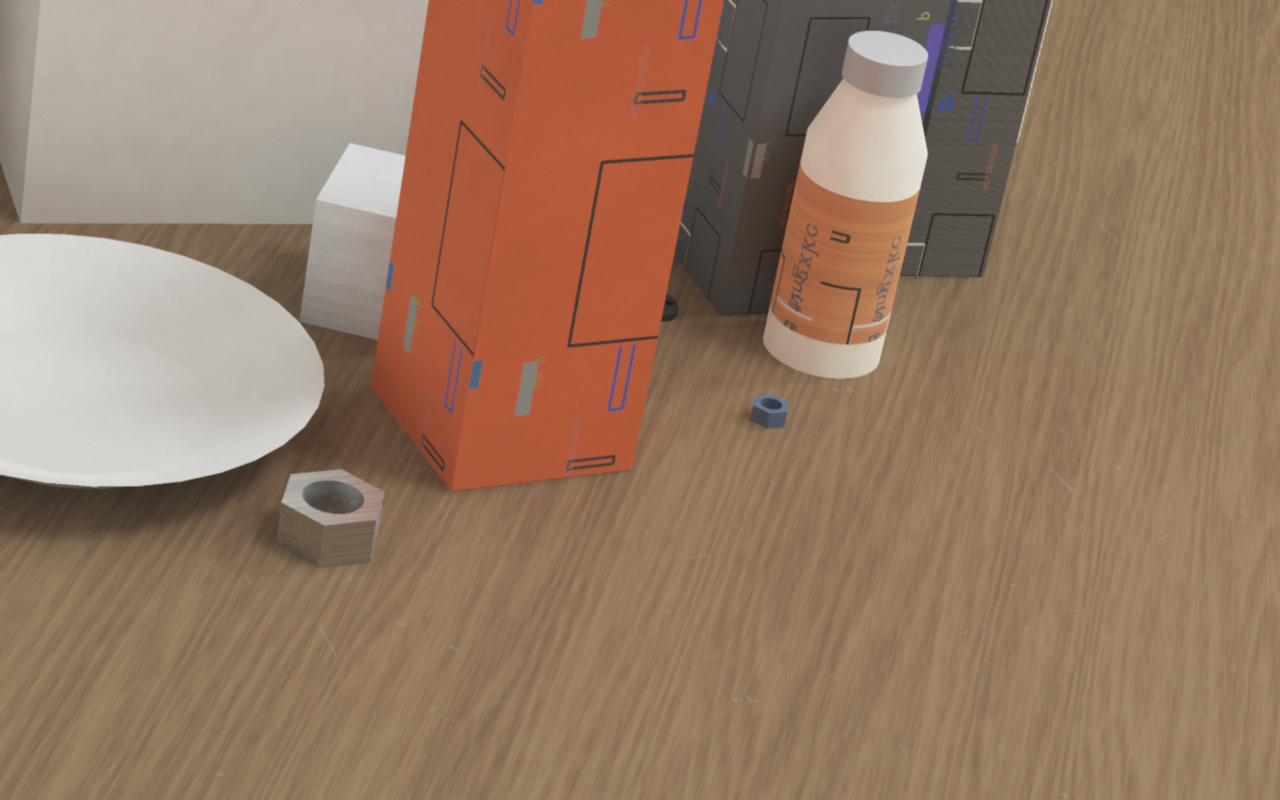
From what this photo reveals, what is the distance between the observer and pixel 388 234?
1.265m

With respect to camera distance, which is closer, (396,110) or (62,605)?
(62,605)

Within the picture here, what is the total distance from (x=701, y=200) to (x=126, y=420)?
0.891 ft

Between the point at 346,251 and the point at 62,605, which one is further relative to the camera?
the point at 346,251

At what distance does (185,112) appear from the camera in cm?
131.5

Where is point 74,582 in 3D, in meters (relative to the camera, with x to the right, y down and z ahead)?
(-0.183, 0.059, 1.115)

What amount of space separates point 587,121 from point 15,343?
235 millimetres

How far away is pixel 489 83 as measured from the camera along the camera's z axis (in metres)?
1.143

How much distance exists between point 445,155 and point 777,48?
0.171 m

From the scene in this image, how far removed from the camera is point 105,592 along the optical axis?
1.114 m

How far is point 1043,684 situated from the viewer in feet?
3.806

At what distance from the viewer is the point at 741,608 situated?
1169mm

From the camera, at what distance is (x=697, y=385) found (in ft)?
4.258

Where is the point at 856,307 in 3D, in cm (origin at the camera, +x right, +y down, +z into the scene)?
(8.2, -3.5, 130.6)

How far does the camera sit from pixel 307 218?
1.356m

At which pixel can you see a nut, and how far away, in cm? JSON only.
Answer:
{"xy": [769, 411], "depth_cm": 127.6}

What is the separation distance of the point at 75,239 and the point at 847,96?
0.290m

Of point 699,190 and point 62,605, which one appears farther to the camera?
point 699,190
